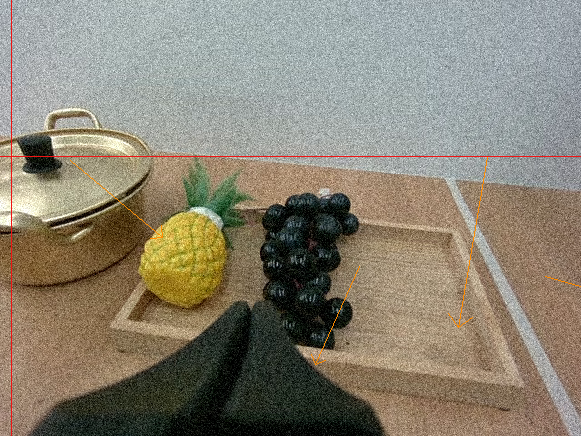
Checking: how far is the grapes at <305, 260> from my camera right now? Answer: Roughly 24 centimeters
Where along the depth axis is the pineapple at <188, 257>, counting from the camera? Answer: Roughly 24 centimeters
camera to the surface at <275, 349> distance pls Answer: Roughly 8 centimeters
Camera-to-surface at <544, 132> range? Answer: Roughly 42 centimeters
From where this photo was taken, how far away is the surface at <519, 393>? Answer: Roughly 21 centimeters
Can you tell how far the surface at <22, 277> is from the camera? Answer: Roughly 27 centimeters
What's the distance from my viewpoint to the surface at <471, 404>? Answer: Roughly 22 centimeters
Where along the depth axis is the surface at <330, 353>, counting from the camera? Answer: Roughly 22 centimeters
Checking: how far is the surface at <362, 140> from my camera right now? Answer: Roughly 46 centimeters
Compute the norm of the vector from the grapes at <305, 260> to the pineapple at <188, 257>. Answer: Roughly 8 centimeters
